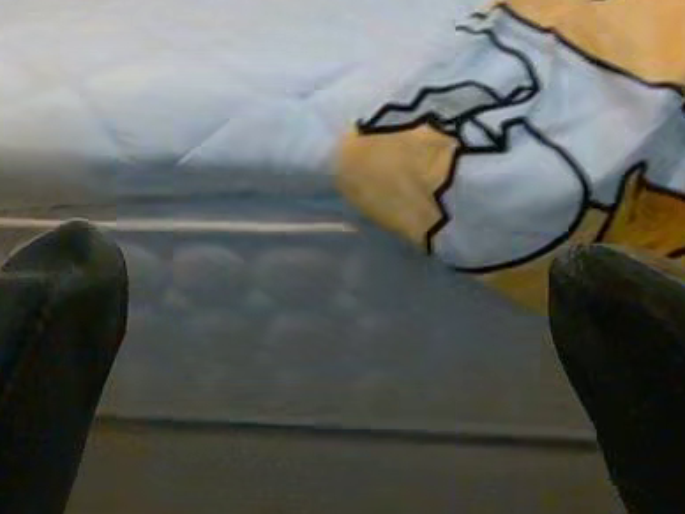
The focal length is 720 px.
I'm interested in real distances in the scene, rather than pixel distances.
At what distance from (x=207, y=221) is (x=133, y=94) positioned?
11.8 centimetres

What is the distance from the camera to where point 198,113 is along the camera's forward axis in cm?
53.3

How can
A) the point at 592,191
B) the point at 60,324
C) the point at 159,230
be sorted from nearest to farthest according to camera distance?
the point at 60,324
the point at 592,191
the point at 159,230

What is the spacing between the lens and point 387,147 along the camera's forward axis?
490mm

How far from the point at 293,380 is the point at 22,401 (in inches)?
21.90

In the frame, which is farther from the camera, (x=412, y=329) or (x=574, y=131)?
(x=412, y=329)

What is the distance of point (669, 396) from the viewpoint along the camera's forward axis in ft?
0.26

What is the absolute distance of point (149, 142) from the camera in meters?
0.53

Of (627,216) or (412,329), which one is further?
(412,329)

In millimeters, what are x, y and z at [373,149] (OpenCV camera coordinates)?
(20, -74, 491)

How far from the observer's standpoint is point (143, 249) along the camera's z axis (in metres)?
0.55

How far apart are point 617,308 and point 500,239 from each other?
0.41 m

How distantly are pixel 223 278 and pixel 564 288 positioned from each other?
1.540 feet

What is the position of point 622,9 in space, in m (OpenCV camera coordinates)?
(0.203, -0.180, 0.525)

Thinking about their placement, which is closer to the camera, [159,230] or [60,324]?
[60,324]

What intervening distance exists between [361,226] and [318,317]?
87 millimetres

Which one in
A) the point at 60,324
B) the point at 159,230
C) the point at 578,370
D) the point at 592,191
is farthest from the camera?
the point at 159,230

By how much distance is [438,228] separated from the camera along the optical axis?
48.8cm

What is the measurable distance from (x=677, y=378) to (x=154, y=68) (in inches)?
21.54

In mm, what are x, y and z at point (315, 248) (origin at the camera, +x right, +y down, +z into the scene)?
(-22, -7, 538)

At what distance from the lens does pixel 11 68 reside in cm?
58.1

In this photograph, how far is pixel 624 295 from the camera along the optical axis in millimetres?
86

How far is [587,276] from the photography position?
0.10 metres
